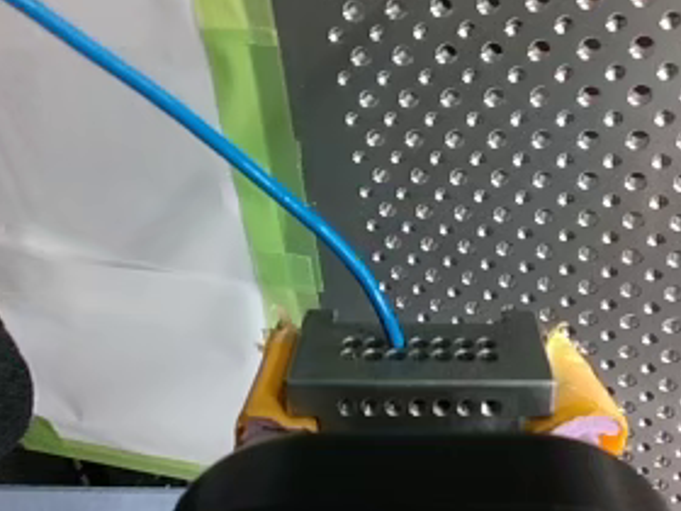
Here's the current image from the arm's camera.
Which one's further back, the surface at <122, 91> or the connector at <419, 371>?
Options: the connector at <419, 371> | the surface at <122, 91>
Answer:
the surface at <122, 91>
Which one's further back, the surface at <453, 237> or the surface at <419, 57>?
Options: the surface at <453, 237> | the surface at <419, 57>
Answer:
the surface at <453, 237>
Which one's further back, the surface at <280, 273> or the surface at <538, 149>?
Options: the surface at <280, 273> | the surface at <538, 149>
Answer:
the surface at <280, 273>
Which one's further back, the surface at <392, 154> or the surface at <54, 220>?
Options: the surface at <54, 220> | the surface at <392, 154>
Answer:
the surface at <54, 220>
Measure the straight-line distance from the connector at <419, 371> to the surface at <453, 237>.
Options: 50.0 centimeters | 26.0 centimeters
Answer:
26.0 centimeters
How far does the surface at <538, 149> sit from the surface at <419, 57>?
Options: 2.1 centimeters | 6.7 centimeters | 3.8 centimeters | 1.2 centimeters
Answer:
6.7 centimeters
Judging from the image, how far is the surface at <54, 220> from the surface at <122, 91>?
Options: 43.2 centimeters | 77.1 centimeters | 13.6 centimeters | 24.2 centimeters
Answer:
13.6 centimeters
